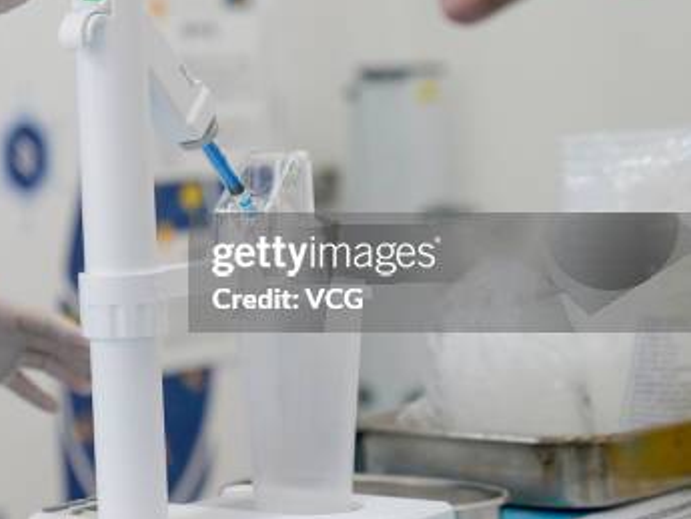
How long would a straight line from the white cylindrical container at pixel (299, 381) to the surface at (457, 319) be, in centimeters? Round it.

19 cm

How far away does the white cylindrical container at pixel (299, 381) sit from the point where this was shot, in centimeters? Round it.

139 cm

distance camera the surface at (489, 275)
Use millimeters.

1531 mm

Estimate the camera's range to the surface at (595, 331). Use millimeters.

1506 mm

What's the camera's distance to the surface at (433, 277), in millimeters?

1549 mm

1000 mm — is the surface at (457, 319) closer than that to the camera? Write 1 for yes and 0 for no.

0

